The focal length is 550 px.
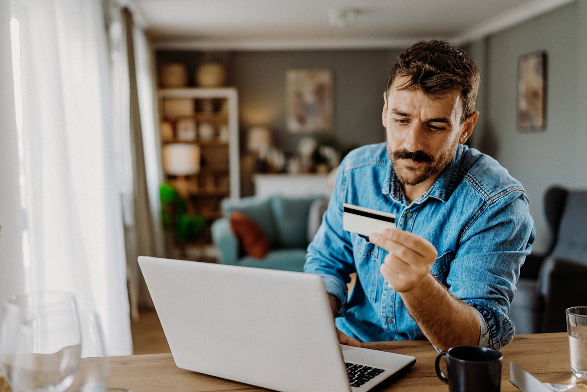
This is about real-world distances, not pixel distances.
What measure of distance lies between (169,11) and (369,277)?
14.4 feet

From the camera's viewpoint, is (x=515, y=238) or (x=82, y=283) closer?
(x=515, y=238)

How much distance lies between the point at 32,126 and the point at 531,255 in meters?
3.17

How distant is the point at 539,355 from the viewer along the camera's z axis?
3.56 ft

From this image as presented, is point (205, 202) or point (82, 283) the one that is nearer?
point (82, 283)

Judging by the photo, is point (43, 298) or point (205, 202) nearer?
point (43, 298)

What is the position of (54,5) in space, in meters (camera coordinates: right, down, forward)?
(-1.08, -0.85, 2.43)

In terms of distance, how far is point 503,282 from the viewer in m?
1.18

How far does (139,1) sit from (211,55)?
2.20 m

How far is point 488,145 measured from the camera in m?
6.34

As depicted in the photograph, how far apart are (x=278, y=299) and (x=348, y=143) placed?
20.9ft

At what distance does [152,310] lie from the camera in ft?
15.5

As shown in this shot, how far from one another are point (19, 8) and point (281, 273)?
1886mm

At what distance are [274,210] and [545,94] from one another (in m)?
2.76

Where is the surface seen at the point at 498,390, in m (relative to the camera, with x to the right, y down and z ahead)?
(0.31, 0.29, 0.83)

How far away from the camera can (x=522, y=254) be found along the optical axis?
1219 millimetres

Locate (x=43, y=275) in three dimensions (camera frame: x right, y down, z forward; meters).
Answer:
(-1.01, 0.32, 2.20)

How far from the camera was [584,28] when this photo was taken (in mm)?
4534

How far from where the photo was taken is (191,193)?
6.75 meters

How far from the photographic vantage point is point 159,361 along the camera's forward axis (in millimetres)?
1062

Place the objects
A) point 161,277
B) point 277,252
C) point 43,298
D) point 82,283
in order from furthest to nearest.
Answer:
1. point 277,252
2. point 82,283
3. point 161,277
4. point 43,298

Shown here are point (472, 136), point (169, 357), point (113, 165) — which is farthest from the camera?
point (472, 136)

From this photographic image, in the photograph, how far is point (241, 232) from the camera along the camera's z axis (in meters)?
4.38
